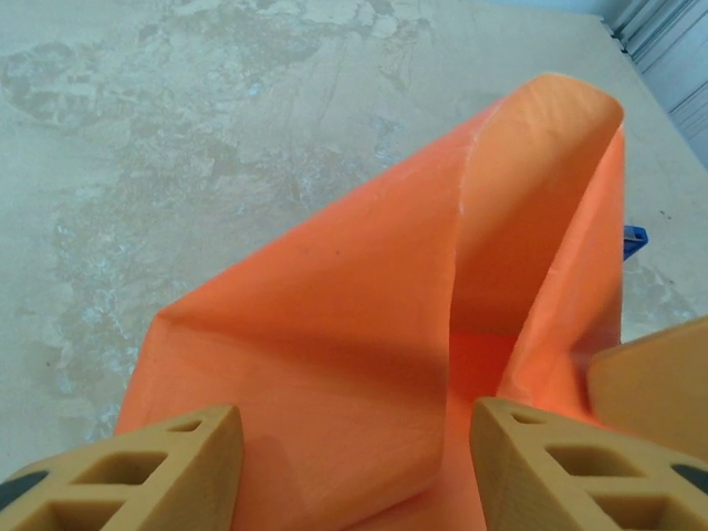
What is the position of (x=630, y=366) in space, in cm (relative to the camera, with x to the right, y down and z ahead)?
(6.9, 2.6, 10.5)

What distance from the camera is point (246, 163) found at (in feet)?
1.034

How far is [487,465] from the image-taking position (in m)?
0.085

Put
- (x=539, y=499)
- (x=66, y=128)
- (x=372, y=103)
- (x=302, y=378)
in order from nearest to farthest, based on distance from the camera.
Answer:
(x=539, y=499) → (x=302, y=378) → (x=66, y=128) → (x=372, y=103)

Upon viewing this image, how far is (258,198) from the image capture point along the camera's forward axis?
0.304 meters

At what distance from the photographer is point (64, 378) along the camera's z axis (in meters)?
0.224

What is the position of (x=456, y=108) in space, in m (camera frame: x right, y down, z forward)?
(0.101, -0.146, 0.407)

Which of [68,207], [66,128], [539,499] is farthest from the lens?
[66,128]

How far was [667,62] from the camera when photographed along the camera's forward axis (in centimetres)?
57.6

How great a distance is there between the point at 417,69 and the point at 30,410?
40.3cm

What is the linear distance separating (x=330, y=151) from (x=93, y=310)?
200 mm

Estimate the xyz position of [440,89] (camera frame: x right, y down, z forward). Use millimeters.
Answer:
(88, -167, 414)

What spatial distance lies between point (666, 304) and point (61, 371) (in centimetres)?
44.7

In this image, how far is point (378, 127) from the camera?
1.208 ft

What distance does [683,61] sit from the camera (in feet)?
1.837

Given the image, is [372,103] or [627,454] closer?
[627,454]

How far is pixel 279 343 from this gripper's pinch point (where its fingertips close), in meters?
0.023

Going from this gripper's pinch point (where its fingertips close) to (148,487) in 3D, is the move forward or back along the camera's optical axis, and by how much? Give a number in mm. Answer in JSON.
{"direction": "back", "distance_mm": 33}

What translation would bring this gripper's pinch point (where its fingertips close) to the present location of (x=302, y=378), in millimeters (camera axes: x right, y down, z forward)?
(-11, -8, 2)

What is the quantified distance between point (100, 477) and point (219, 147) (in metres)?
0.280

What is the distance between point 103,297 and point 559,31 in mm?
578

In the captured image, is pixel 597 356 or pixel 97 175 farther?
pixel 97 175

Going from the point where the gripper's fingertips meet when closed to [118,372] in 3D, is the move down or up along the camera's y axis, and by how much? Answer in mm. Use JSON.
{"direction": "down", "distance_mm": 25}

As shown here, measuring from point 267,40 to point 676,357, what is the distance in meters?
0.387

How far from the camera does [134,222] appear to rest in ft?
0.892

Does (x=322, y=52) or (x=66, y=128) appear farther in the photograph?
(x=322, y=52)

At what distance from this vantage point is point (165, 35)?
0.351m
